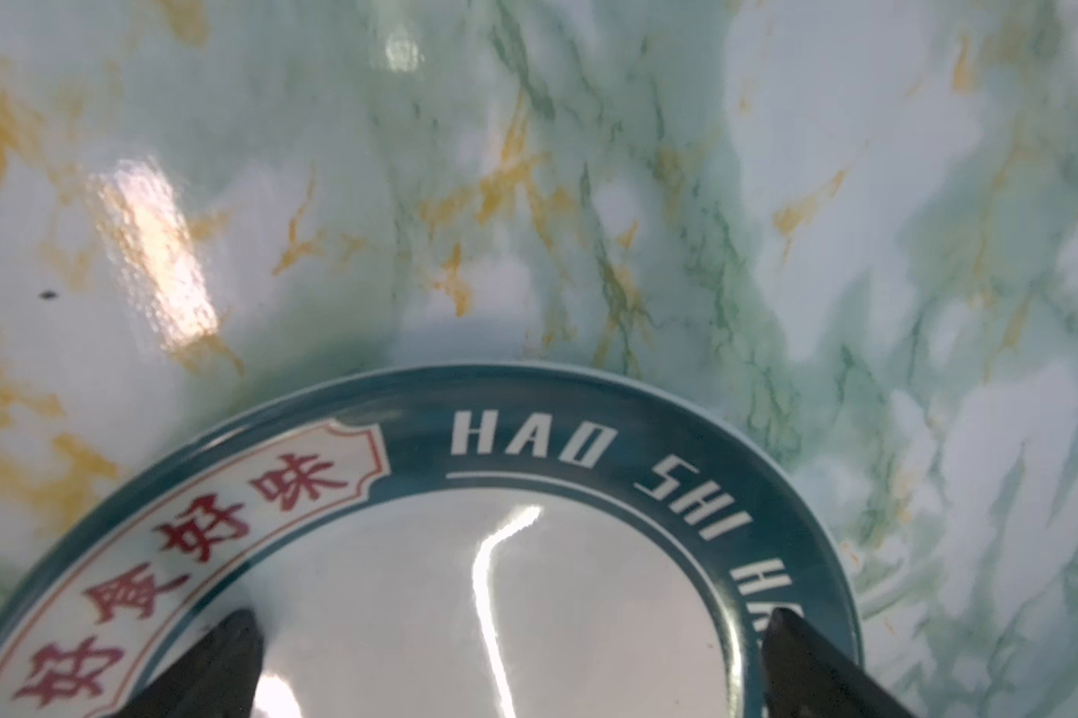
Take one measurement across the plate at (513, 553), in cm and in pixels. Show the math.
Actual size ≈ 16.8 cm
Opposite edges: (11, 598), (851, 598)
Size in pixels = 851 − 11 = 840 px
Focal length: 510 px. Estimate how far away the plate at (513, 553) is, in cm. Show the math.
Distance = focal length × actual size / size in pixels = 510 × 16.8 / 840 = 10.2 cm
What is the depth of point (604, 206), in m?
0.094
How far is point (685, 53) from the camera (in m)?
0.088
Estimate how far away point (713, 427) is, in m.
0.102
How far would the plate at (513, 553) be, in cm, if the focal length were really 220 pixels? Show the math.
Distance = focal length × actual size / size in pixels = 220 × 16.8 / 840 = 4.4 cm
